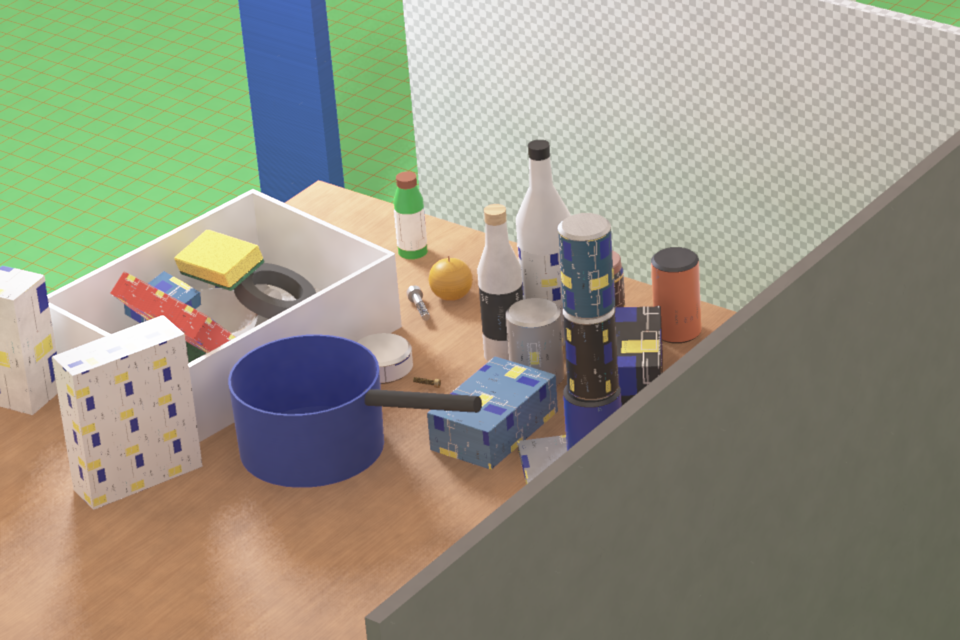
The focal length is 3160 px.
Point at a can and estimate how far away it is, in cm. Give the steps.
Position in the image: (536, 336)
Edge pixels: (532, 298), (536, 368)
Span in pixels = √((536 − 532)² + (368 − 298)²) = 70 px
Real span ≈ 9.6 cm
Distance = focal length × real span ÷ span in pixels = 3160 × 9.6 ÷ 70 = 433.4 cm
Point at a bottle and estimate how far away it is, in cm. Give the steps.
Position in the image: (409, 217)
Edge pixels: (405, 172), (413, 258)
Span in pixels = √((413 − 405)² + (258 − 172)²) = 86 px
Real span ≈ 13.4 cm
Distance = focal length × real span ÷ span in pixels = 3160 × 13.4 ÷ 86 = 492.4 cm
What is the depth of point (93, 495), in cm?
413.0
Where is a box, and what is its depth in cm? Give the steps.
Position in the image: (127, 411)
Edge pixels: (116, 333), (141, 490)
Span in pixels = √((141 − 116)² + (490 − 333)²) = 159 px
Real span ≈ 21.8 cm
Distance = focal length × real span ÷ span in pixels = 3160 × 21.8 ÷ 159 = 433.3 cm
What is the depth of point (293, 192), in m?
6.381
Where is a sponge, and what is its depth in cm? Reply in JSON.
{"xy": [219, 260], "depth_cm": 444.4}
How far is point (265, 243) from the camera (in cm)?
463.3
